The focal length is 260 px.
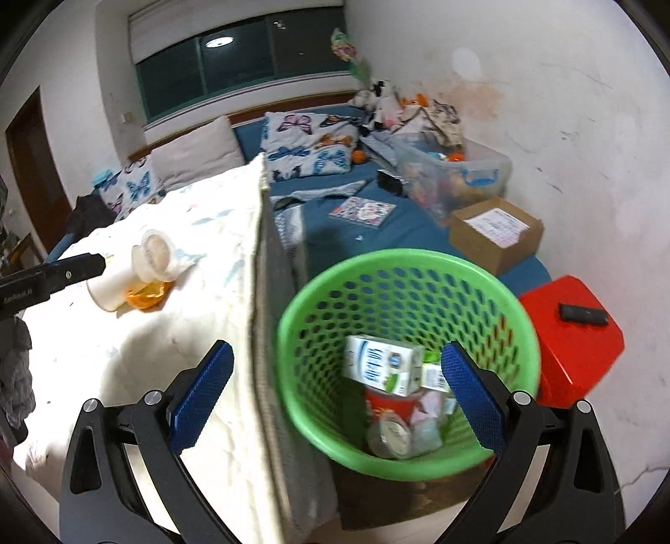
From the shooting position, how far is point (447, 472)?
0.430 feet

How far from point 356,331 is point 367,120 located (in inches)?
57.41

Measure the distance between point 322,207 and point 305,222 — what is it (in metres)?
0.12

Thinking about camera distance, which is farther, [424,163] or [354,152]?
[354,152]

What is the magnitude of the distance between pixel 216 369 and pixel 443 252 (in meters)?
0.75

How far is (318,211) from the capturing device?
3.296ft

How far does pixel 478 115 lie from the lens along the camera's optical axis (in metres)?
0.76

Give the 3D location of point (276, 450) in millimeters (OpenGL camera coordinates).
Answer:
(-42, -126, -143)

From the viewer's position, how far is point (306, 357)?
284 millimetres

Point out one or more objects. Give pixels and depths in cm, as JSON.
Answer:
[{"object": "green basket", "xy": [302, 301], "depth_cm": 28.2}, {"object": "orange wrapper", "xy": [147, 295], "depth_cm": 24.1}, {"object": "cup", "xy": [153, 255], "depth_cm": 25.8}, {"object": "carton", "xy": [379, 365], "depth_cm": 32.0}]

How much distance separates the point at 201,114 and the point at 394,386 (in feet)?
8.12

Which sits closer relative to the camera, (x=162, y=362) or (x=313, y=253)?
(x=162, y=362)

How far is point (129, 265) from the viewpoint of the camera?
0.23 metres

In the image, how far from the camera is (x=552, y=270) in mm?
609

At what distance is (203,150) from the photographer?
4.268 ft

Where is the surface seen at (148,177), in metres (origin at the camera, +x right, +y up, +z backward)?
(-1.260, 0.619, -1.300)

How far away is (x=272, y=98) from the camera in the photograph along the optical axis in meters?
1.83

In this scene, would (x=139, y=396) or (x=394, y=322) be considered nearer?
(x=139, y=396)
